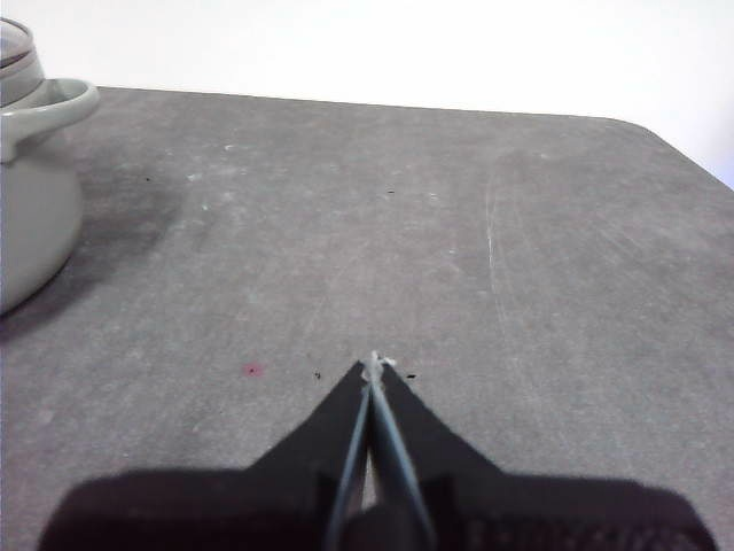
Prompt: Camera-to-spot at pixel x=686, y=170 range?
Response: about 0.598 meters

Prompt: Camera-to-spot at pixel x=458, y=154 range?
Response: about 0.590 meters

Prompt: Camera-to-spot at pixel x=46, y=24 range?
Response: about 0.652 meters

Prompt: Camera-to-spot at pixel x=379, y=496 range?
Response: about 0.124 meters

Prompt: Camera-to-spot at pixel x=465, y=155 range?
Response: about 0.587 meters

Prompt: Camera-to-spot at pixel x=49, y=239 range?
Response: about 0.303 meters

